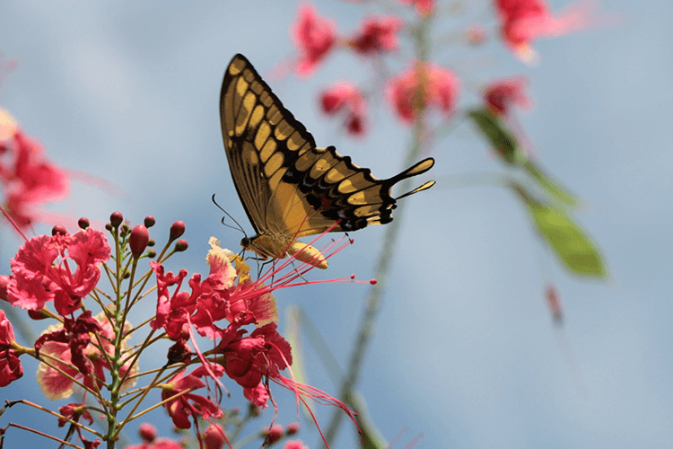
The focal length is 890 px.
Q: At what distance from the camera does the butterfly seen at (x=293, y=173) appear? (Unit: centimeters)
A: I'd say 32.0 cm.
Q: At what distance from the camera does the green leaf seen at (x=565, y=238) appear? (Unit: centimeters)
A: I'd say 43.5 cm.
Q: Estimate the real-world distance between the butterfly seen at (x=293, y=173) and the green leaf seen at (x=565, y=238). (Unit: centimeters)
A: Best guess: 17.3 cm.
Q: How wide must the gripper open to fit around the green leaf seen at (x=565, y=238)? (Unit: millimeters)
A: 17 mm wide.
